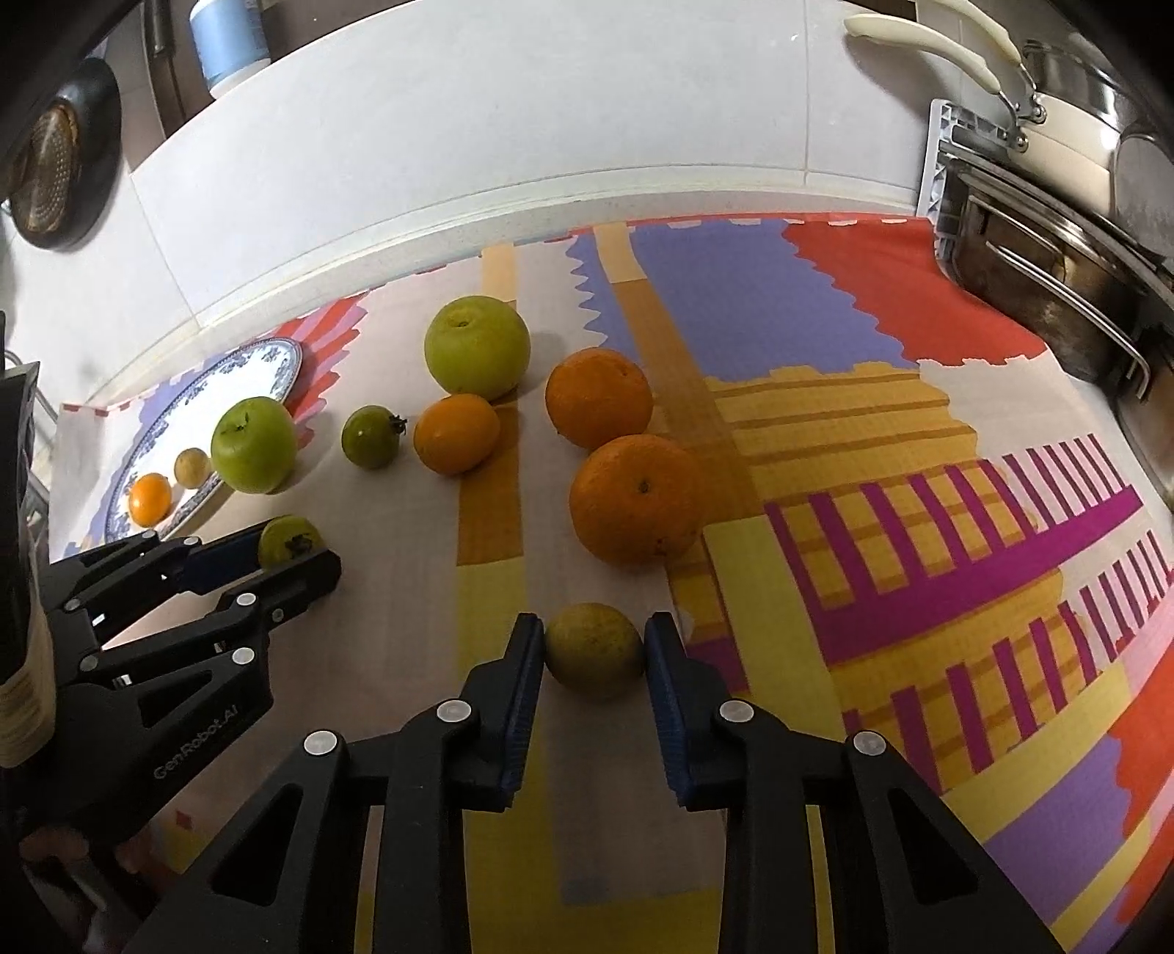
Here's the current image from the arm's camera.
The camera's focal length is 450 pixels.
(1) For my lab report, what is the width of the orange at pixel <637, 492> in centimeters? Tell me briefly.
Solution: The orange at pixel <637, 492> has a width of 3.9 centimeters.
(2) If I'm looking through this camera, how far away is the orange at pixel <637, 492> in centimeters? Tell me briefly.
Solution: The orange at pixel <637, 492> is at a depth of 12.5 centimeters.
